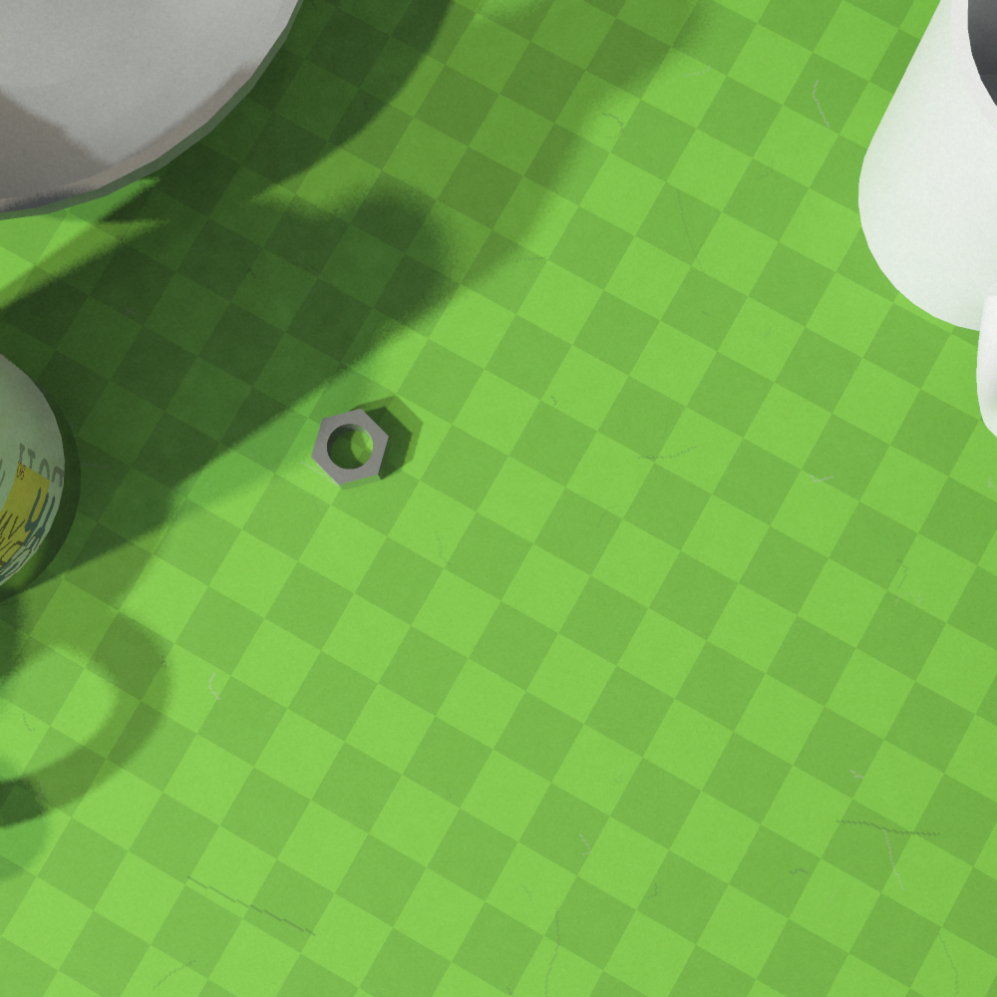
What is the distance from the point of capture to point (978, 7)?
389mm

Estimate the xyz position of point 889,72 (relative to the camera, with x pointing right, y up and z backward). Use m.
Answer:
(0.094, 0.103, -0.441)

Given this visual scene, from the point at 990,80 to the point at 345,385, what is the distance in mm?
170

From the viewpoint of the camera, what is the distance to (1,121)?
440 millimetres

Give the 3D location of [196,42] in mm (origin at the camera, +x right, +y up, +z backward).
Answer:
(-72, 109, -438)

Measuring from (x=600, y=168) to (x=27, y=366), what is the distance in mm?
145

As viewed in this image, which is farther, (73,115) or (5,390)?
(73,115)

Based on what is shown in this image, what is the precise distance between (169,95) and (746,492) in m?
0.165

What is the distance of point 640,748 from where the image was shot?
0.417 m

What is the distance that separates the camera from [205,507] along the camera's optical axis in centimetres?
42.9

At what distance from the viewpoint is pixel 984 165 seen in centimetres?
34.5

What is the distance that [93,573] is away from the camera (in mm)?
427

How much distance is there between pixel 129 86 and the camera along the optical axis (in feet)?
1.444

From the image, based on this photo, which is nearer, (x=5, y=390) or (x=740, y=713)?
(x=5, y=390)

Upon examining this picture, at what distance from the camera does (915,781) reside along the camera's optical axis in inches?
16.32

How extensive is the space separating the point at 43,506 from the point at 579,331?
0.427ft
